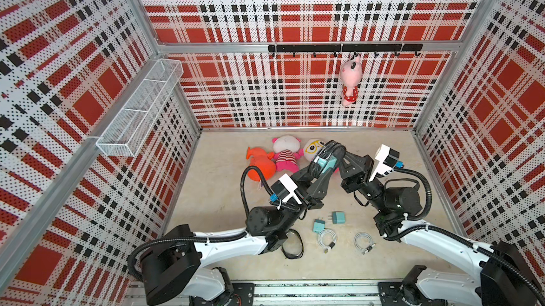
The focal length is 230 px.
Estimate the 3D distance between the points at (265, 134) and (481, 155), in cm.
93.4
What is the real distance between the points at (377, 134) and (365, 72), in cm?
34.9
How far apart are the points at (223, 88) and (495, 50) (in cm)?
106.6
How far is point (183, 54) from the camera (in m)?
0.95
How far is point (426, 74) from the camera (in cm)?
103.3
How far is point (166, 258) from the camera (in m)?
0.46
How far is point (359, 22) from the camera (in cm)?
86.2
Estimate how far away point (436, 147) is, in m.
1.13
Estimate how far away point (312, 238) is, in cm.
86.7
